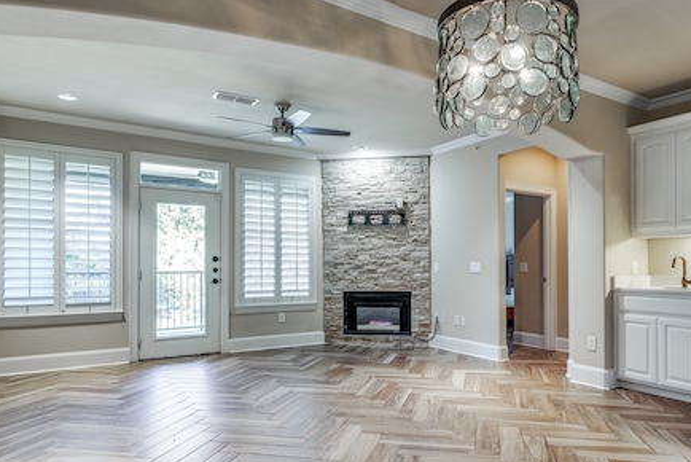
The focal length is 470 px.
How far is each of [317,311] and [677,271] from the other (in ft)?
14.8

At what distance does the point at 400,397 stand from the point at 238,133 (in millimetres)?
3778

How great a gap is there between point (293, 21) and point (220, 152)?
3.89 m

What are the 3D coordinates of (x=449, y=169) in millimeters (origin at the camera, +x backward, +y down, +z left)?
(-6215, -816, -1426)

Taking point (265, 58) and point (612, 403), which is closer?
point (265, 58)

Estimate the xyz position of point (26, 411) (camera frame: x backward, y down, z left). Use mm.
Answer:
(-3881, 1422, 2455)

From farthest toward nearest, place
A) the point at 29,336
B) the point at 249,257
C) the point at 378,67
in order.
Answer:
the point at 249,257 > the point at 29,336 > the point at 378,67

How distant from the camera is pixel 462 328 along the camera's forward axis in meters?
5.87

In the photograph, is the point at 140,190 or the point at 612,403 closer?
the point at 612,403

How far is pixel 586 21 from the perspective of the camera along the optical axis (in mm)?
3056

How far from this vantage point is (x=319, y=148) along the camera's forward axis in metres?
6.52

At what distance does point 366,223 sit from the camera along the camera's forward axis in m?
6.62

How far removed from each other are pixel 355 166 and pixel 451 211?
1562 mm

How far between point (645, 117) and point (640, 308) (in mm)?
1943

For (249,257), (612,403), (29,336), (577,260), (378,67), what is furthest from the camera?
(249,257)

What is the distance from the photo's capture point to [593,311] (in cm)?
416

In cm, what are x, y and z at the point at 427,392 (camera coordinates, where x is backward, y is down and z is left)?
(-405, 145, -75)

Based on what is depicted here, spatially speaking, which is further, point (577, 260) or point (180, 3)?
point (577, 260)

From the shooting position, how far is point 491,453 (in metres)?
2.68

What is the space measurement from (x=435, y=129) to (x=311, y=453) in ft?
12.9

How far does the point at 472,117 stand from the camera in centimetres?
212

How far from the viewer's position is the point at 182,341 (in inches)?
236

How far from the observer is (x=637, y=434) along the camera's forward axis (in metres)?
2.88
